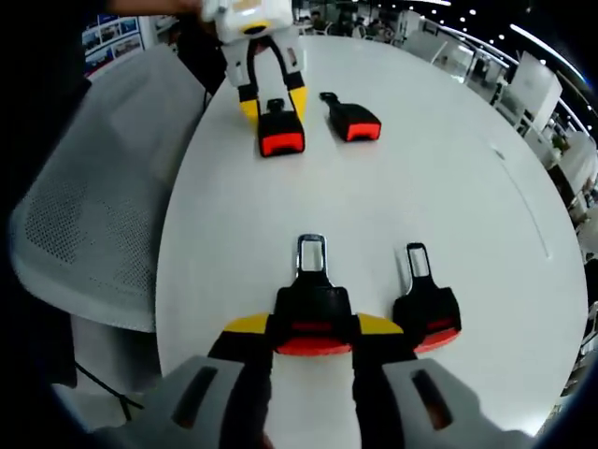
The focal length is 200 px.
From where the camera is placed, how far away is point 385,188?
18.8 centimetres

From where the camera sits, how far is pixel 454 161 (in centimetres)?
21.9

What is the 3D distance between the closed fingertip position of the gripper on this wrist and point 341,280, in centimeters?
3.9

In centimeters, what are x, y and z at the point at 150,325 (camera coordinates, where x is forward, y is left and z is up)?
(12.7, 14.5, -9.0)

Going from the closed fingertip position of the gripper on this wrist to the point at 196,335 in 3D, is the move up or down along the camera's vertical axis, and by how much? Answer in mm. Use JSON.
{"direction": "down", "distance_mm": 21}

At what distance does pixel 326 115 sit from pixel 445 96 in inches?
18.25

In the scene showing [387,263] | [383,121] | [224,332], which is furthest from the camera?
[383,121]

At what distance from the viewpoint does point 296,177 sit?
19.4cm

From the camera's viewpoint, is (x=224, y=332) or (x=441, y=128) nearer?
(x=224, y=332)

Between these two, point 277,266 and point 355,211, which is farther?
point 355,211

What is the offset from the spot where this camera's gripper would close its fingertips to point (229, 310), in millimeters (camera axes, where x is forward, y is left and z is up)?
(8, 62, 1)

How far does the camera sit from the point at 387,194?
185 mm

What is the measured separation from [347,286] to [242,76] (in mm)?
250

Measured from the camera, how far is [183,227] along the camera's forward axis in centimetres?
16.7

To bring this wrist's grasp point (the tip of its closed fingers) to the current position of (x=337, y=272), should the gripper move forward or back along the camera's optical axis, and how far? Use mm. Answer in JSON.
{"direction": "forward", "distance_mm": 23}

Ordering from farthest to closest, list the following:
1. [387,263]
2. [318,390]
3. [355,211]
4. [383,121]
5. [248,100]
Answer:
[383,121], [248,100], [355,211], [387,263], [318,390]

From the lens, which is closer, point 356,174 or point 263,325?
point 263,325

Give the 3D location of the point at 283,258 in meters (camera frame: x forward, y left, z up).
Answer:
(0.154, 0.017, -0.023)

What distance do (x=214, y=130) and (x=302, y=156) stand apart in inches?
5.93

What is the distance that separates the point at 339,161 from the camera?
206mm

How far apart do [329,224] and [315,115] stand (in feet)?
0.600

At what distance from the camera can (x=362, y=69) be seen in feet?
1.330

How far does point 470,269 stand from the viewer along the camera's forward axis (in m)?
0.144

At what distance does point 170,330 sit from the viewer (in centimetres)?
12.1

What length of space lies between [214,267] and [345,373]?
0.431ft

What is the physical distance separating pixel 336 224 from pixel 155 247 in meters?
0.195

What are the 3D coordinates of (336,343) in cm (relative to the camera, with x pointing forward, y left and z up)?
(10.4, -1.9, -6.8)
